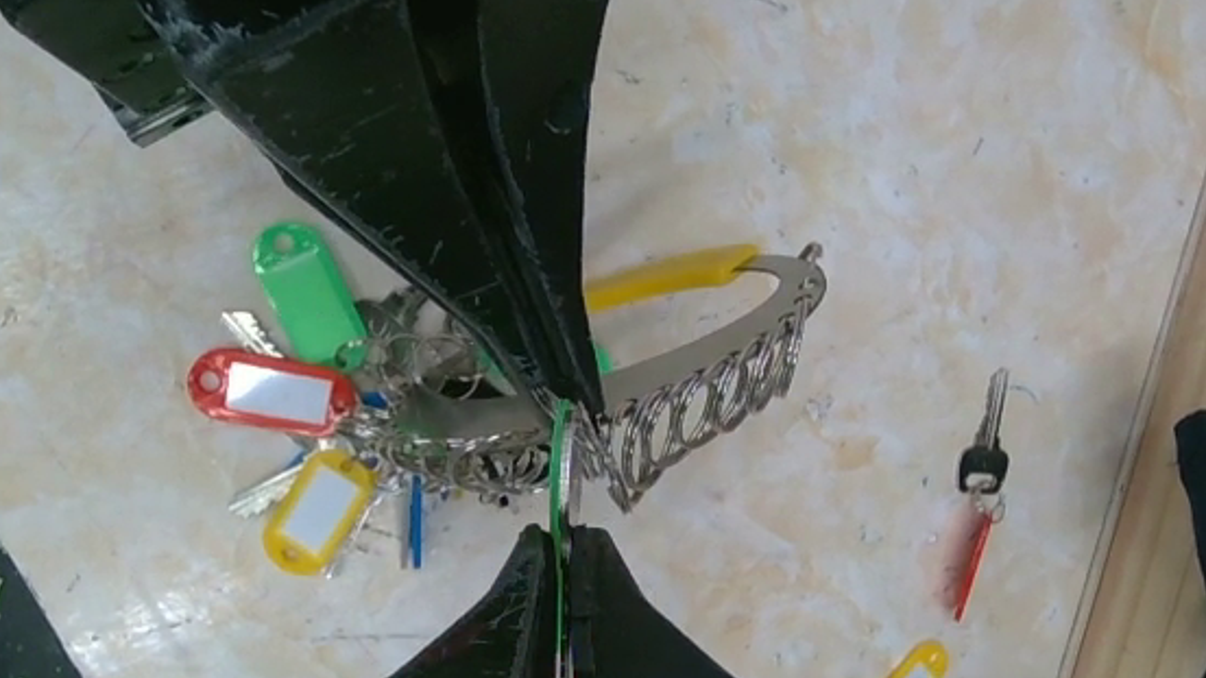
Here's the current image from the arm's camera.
If the green-tagged key at (297, 271) swapped spots with whatever lies at the centre of the frame, would the green-tagged key at (297, 271) head right or left?
=> right
In the camera's view, should the gripper head left or right to get from the yellow-tagged key at (312, 522) to the yellow grip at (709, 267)?
=> right
If this picture were rotated 180 degrees, would the yellow grip end up to the right or left of the red tag at (238, 386)?
=> left
Suppose the green-tagged key at (297, 271) gets flicked horizontally so it crosses the whole picture before leaving. Does it go left or right?
=> right
